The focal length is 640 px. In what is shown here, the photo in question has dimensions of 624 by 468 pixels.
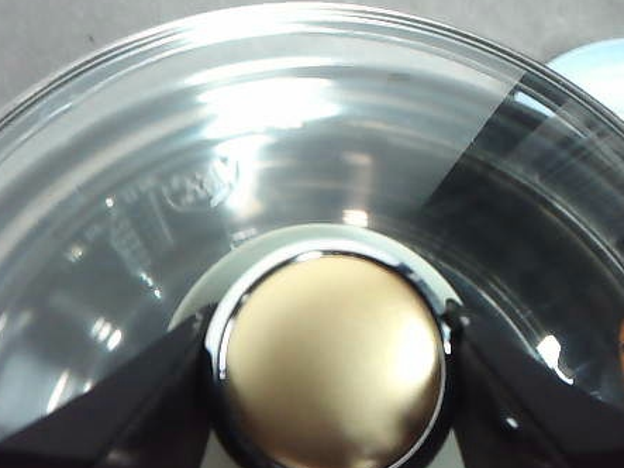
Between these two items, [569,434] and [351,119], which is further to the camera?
[351,119]

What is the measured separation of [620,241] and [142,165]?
0.14m

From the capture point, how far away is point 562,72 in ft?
1.22

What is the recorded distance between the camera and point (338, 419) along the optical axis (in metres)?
0.11

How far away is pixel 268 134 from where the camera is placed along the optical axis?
185 millimetres

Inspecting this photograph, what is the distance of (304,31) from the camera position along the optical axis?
177mm

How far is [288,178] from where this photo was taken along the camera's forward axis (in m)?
0.19

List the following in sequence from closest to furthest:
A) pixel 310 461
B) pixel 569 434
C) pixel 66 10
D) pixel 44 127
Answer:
pixel 569 434 → pixel 310 461 → pixel 44 127 → pixel 66 10

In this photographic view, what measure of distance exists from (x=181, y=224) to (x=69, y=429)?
0.347 feet

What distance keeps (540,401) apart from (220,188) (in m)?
0.12

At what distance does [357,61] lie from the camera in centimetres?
18.0

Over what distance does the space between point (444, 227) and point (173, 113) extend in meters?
0.09

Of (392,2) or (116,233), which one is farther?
(392,2)

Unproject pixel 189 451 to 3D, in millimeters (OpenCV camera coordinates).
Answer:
(-22, 38, 117)

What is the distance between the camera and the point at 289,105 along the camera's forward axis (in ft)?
0.60

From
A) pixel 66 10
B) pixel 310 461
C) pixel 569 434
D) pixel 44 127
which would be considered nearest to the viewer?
pixel 569 434

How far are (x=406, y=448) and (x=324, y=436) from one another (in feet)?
0.04

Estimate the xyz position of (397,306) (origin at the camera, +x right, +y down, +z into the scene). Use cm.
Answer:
(1.5, 1.2, 11.1)

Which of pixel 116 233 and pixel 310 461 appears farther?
pixel 116 233

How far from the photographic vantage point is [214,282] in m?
0.13

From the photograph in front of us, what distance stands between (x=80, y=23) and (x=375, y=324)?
34.9 centimetres

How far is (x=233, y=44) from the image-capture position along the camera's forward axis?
0.18m

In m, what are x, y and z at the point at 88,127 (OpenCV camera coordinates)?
(-0.060, -0.029, 0.172)
